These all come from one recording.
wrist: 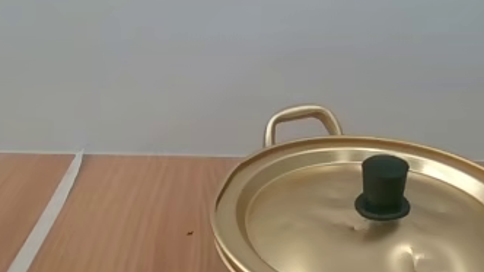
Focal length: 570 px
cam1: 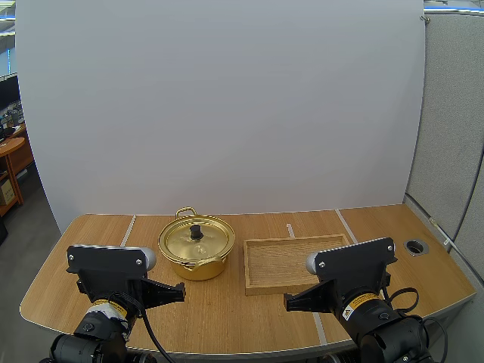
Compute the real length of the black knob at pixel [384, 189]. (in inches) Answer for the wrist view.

1.3 inches

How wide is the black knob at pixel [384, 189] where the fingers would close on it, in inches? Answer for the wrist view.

0.8 inches

